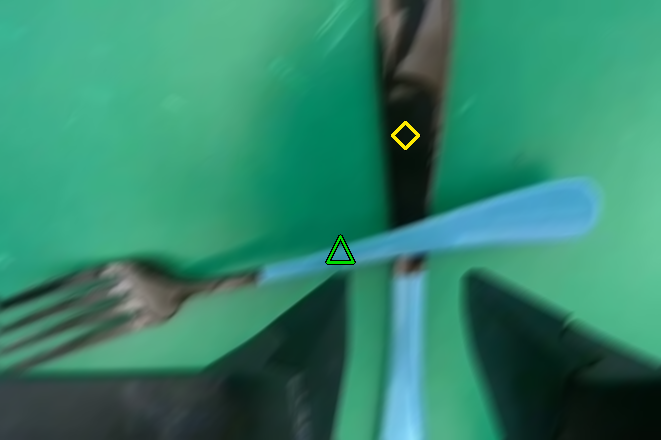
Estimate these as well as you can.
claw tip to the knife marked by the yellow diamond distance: 4 centimeters
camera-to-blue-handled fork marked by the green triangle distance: 12 centimeters
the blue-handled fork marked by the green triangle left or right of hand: Left
